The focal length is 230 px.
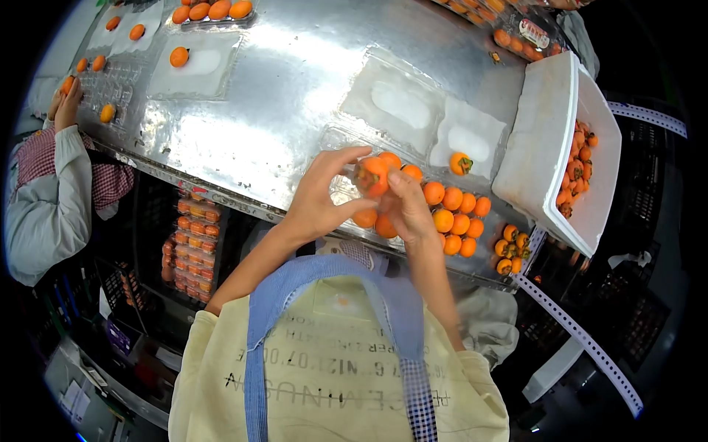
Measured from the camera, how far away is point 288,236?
266 millimetres

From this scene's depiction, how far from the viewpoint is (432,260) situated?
0.32 metres

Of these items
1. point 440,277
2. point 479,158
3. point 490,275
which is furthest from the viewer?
point 490,275

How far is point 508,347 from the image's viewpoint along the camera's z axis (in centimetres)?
63.4

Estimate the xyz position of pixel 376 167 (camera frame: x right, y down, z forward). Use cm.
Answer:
(2.9, -5.8, 24.9)

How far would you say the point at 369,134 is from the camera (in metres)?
0.41

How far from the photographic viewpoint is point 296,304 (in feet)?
0.75

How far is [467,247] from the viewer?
1.610 ft

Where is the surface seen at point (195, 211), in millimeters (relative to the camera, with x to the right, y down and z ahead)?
(-418, -21, 507)

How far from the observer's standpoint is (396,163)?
0.41 m

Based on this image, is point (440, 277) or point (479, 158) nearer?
point (440, 277)

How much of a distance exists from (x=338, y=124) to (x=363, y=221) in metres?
0.19

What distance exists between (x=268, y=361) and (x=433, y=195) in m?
0.38

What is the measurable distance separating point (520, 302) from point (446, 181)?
44.73 inches

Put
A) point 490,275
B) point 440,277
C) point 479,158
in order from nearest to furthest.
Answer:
point 440,277
point 479,158
point 490,275

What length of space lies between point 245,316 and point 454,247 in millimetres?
447

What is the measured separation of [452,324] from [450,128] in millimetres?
381

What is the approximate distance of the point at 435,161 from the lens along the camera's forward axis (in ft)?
1.39

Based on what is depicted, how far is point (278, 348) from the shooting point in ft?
0.56

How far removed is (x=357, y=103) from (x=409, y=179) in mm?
204

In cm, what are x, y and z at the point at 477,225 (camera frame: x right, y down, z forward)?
(30.6, 1.6, 48.8)

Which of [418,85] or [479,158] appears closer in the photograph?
[418,85]
